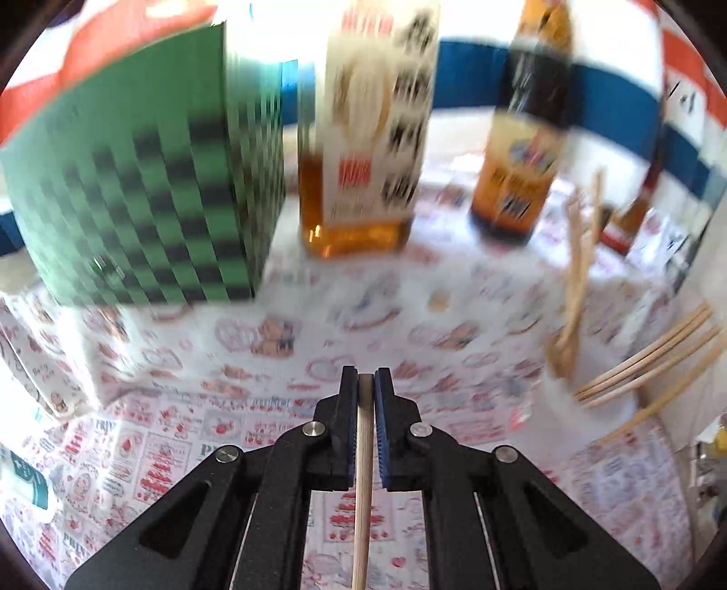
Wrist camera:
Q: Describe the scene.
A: A black two-fingered gripper is in the foreground above a surface covered with a printed cloth. Behind it are a green checkered object and several bottles, with a white container of wooden sticks on the right. A striped cloth in white, blue and orange-red hangs at the back.
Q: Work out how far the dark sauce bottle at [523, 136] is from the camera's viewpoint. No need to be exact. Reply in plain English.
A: It's about 5 inches away.
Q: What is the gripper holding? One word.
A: Stick
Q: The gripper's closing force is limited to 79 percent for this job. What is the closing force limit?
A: 79 percent
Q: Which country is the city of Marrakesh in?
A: Marrakesh is in Morocco.
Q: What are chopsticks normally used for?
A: They are used for picking up and eating food.
